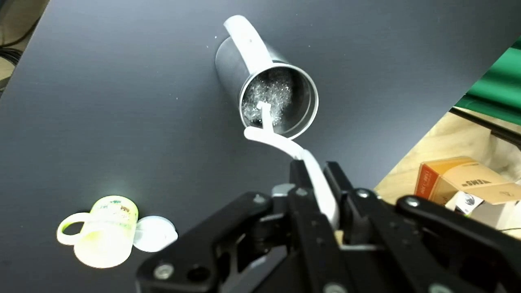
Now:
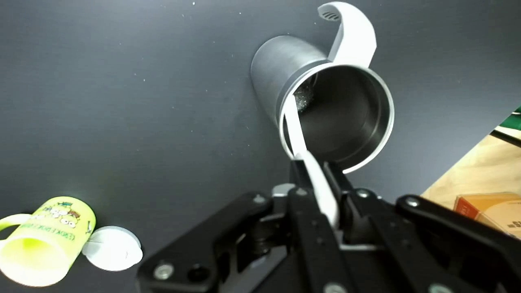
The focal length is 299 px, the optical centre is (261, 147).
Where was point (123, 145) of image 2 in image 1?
[160, 151]
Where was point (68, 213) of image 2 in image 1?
[121, 209]
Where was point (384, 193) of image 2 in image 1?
[365, 170]
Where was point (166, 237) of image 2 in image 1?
[195, 220]
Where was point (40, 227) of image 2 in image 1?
[106, 221]
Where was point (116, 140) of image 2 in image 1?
[154, 147]
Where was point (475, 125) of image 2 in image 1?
[430, 113]
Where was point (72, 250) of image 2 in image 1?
[131, 237]
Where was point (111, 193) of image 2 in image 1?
[151, 189]
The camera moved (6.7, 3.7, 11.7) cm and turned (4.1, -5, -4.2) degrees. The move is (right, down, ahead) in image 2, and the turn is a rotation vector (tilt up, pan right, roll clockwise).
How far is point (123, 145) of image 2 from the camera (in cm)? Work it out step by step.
Match in image 1: (160, 151)
Lens distortion: small
With the camera's turn undone = (160, 151) rotated by (-4.1, 5, 4.2) degrees = (187, 166)
Parallax in x = 187 - 123 = 64 px
Pixels from centre = 187 - 261 = -74 px
Depth = (focal length · move right - pixels from centre · move ahead) / parallax = (299 · 6.7 - (-74) · 11.7) / 64 = (2003.3 - (-865.8)) / 64 = 2869.1 / 64 = 44.8 cm
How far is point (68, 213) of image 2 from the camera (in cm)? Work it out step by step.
Match in image 1: (121, 209)
Lens distortion: small
With the camera's turn undone = (121, 209) rotated by (-4.1, 5, 4.2) degrees = (145, 220)
Parallax in x = 145 - 68 = 77 px
Pixels from centre = 145 - 261 = -116 px
Depth = (focal length · move right - pixels from centre · move ahead) / parallax = (299 · 6.7 - (-116) · 11.7) / 77 = (2003.3 - (-1357.2)) / 77 = 3360.5 / 77 = 43.6 cm
